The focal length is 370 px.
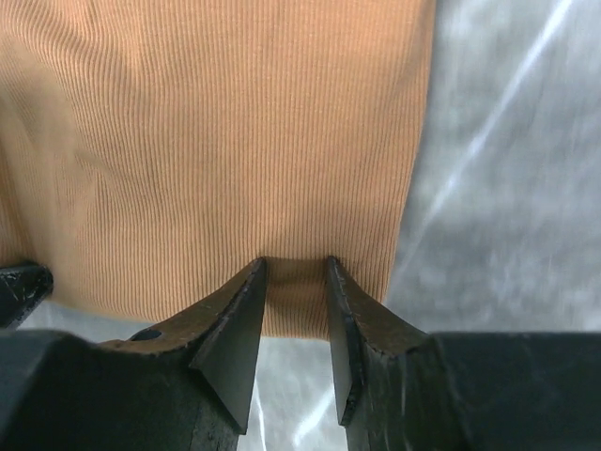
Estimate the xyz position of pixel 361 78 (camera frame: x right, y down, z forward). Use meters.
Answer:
(0.018, -0.049, 0.125)

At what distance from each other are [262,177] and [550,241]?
0.356ft

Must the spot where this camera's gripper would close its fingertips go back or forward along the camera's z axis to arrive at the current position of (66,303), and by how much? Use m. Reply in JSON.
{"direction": "forward", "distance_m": 0.027}

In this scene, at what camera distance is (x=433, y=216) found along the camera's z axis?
139 millimetres

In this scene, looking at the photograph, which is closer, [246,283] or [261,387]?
[246,283]

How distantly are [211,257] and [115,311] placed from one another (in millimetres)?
56

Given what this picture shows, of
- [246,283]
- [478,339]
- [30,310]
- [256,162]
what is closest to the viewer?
[478,339]

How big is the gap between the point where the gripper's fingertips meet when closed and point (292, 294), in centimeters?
1.4

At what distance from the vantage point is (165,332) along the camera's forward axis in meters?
0.078

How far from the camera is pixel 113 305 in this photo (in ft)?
0.546

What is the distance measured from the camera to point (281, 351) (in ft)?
0.570

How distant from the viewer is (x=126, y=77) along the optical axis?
13.5 centimetres

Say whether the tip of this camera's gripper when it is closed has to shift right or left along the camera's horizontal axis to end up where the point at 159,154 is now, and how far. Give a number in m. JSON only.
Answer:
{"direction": "left", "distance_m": 0.052}

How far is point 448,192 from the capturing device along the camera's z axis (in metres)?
0.135

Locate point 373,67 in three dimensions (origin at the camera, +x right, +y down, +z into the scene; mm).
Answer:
(22, -53, 123)

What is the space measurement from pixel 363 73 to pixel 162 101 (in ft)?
0.243

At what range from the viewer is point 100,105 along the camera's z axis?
137 millimetres

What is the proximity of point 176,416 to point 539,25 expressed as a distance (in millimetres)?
143

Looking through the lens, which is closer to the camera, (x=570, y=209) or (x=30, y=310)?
(x=570, y=209)

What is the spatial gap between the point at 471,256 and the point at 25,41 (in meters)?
0.186

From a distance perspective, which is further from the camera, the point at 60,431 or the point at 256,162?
the point at 256,162

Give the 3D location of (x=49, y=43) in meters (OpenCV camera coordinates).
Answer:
(-0.095, -0.066, 0.134)

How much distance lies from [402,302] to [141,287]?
112mm

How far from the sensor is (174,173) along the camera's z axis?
0.474ft

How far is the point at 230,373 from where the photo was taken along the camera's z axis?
3.59 inches

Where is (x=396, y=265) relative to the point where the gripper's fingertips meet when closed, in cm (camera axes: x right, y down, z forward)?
(4.1, -0.2, -0.1)

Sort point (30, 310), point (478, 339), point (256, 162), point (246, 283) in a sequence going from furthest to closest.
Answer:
point (30, 310)
point (256, 162)
point (246, 283)
point (478, 339)
